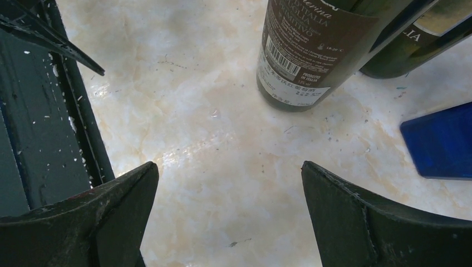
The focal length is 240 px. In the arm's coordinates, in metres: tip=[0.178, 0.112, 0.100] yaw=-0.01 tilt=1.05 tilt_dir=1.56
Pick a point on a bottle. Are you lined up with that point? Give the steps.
Bottle: pixel (441, 28)
Spot straight below the gripper: (230, 172)
Error right in the picture ~ 0.142 m
Error up in the picture ~ 0.094 m
Picture right, in the arm's axes = (cos(yaw), sin(yaw)) = (cos(-0.01), sin(-0.01)) = (1.000, -0.010)
Picture up, in the arm's axes = (-sin(yaw), cos(yaw)) = (0.010, 1.000)
Move = error right * picture right + error up * picture up = 0.142 * (1.000, -0.010) + 0.094 * (0.010, 1.000) = (0.143, 0.093) m
Goal = tip + move = (0.178, 0.112) + (0.143, 0.093) = (0.321, 0.205) m
Distance to move = sqrt(0.143**2 + 0.093**2) = 0.171 m
Lined up (within 0.02 m)? 0.171 >= 0.02, so no
